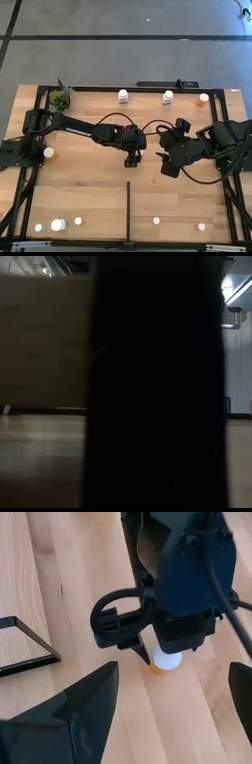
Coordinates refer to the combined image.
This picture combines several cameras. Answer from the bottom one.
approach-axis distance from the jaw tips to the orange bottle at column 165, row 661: 20.9 cm
